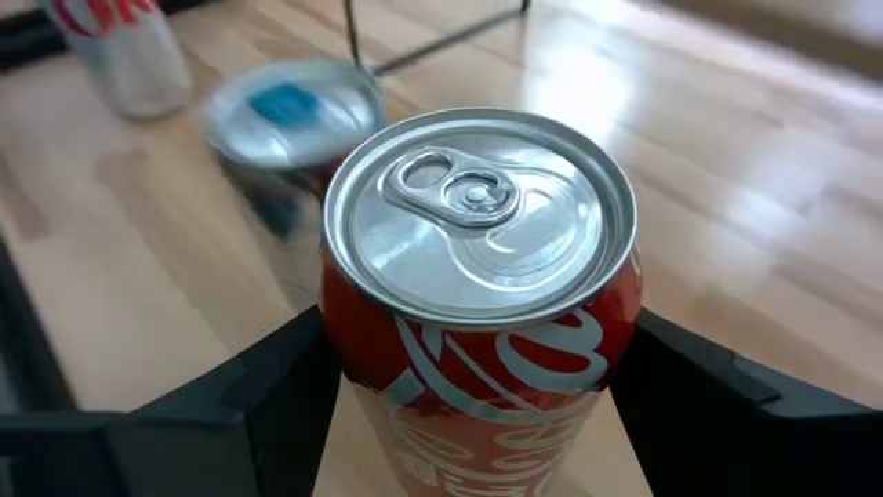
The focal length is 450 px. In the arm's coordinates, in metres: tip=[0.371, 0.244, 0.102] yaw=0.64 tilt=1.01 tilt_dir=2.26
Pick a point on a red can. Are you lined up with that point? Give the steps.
Red can: at (480, 298)
Where the gripper would land, going straight down: (486, 323)
Offset right in the picture ≈ -0.002 m
Offset up in the picture ≈ -0.015 m, ignoring height (the point only appears above the landing spot because of the viewpoint)
Picture right, in the arm's axes = (cos(yaw), sin(yaw)) = (cos(0.64), sin(0.64)) = (0.802, 0.597)
Picture up, in the arm's axes = (-sin(yaw), cos(yaw)) = (-0.597, 0.802)
Move = offset right · picture right + offset up · picture up = -0.002 · (0.802, 0.597) + (-0.015) · (-0.597, 0.802) = (0.007, -0.013) m
Target = tip + move = (0.371, 0.244) + (0.007, -0.013) = (0.378, 0.231) m
Length of the move = √(0.007² + (-0.013)²) = 0.015 m
Lined up (within 0.02 m)? 0.015 < 0.02, so yes
